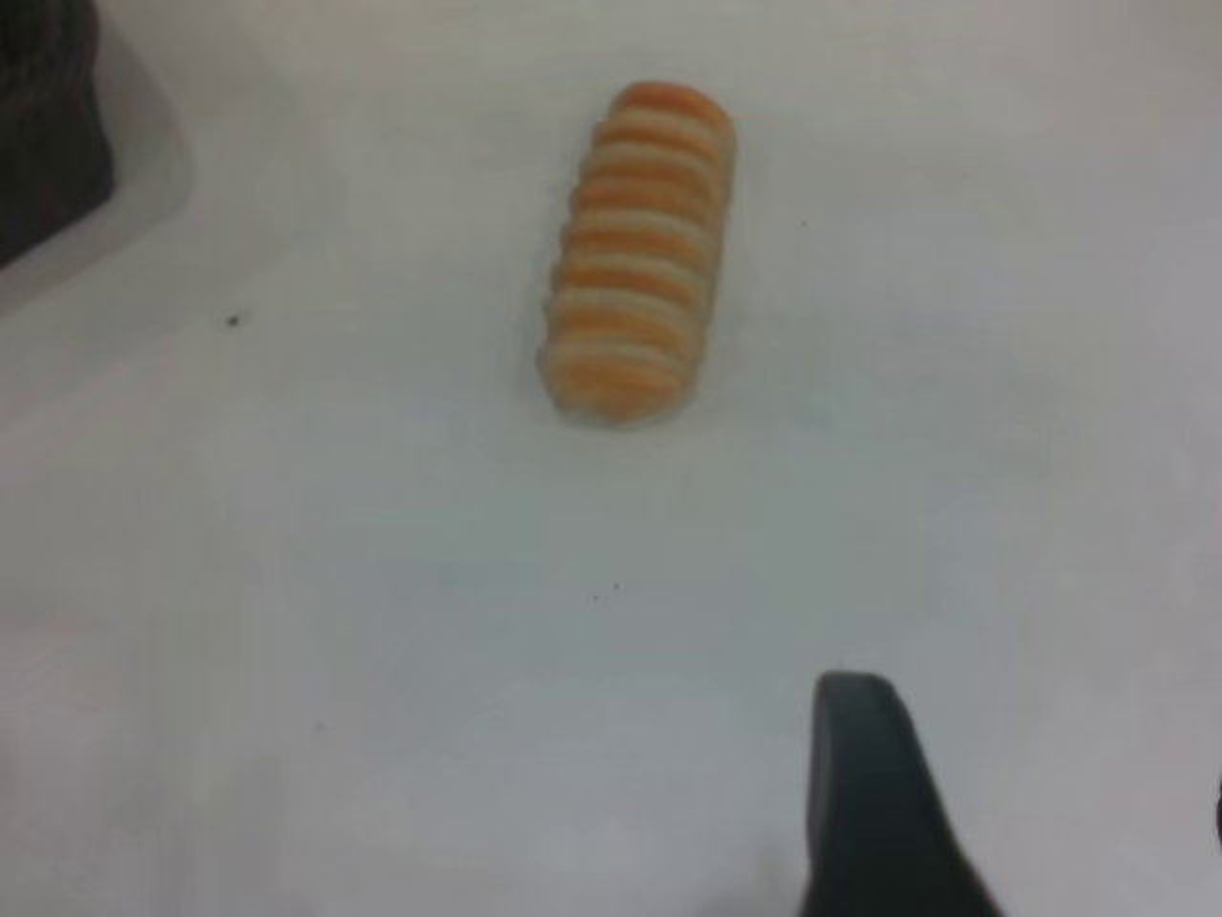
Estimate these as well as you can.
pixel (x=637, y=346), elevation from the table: 4 centimetres
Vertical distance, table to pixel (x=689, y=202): 4 centimetres
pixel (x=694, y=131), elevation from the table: 5 centimetres
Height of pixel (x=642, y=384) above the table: 4 centimetres
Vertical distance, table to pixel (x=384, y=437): 0 centimetres
